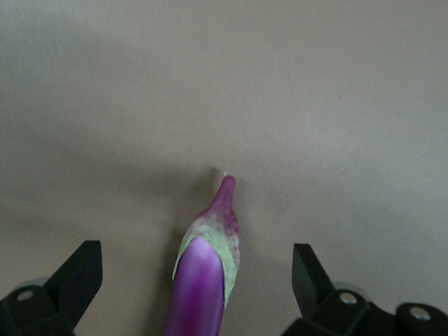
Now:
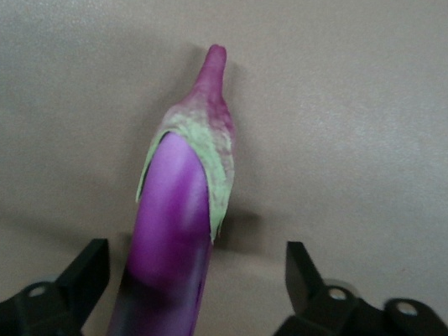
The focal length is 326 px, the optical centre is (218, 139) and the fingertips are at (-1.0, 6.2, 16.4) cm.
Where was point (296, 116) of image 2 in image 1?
[287, 211]
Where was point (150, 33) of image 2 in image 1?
[177, 160]
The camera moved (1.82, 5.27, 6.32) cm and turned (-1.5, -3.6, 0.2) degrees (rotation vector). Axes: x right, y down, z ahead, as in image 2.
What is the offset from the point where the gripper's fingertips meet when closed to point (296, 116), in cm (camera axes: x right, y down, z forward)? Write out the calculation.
In image 1: (287, 211)
Lens distortion: small
Corrected for the turn = (287, 211) rotated by (1.5, 3.6, -0.2) degrees = (309, 203)
Disparity in y = 203 - 116 = 87 px
Pixels from centre = 203 - 139 = 64 px
Depth = (focal length * move down - pixels from centre * move ahead) / disparity = (326 * 5.27 - 64 * 6.32) / 87 = (1718.02 - 404.48) / 87 = 1313.54 / 87 = 15.1 cm
Right of the camera = (x - centre x) * depth / focal length = (296 - 218) * 15.1 / 326 = 3.6 cm
Down from the camera = (y - centre y) * depth / focal length = (116 - 139) * 15.1 / 326 = -1.1 cm
From the fingertips = (right, down, depth) - fingertips = (3.6, -1.1, 15.1) - (-1.0, 6.2, 16.4) = (4.6, -7.3, -1.3) cm
Between the fingers? no
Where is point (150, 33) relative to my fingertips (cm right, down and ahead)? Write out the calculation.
In image 1: (177, 160)
Lens distortion: small
Corrected for the turn = (177, 160) rotated by (1.5, 3.6, -0.2) degrees = (198, 151)
Disparity in y = 151 - 33 = 118 px
Pixels from centre = 151 - 139 = 12 px
Depth = (focal length * move down - pixels from centre * move ahead) / disparity = (326 * 5.27 - 12 * 6.32) / 118 = (1718.02 - 75.84) / 118 = 1642.18 / 118 = 13.9 cm
Right of the camera = (x - centre x) * depth / focal length = (150 - 218) * 13.9 / 326 = -2.9 cm
Down from the camera = (y - centre y) * depth / focal length = (33 - 139) * 13.9 / 326 = -4.5 cm
From the fingertips = (right, down, depth) - fingertips = (-2.9, -4.5, 13.9) - (-1.0, 6.2, 16.4) = (-1.9, -10.7, -2.5) cm
Between the fingers? no
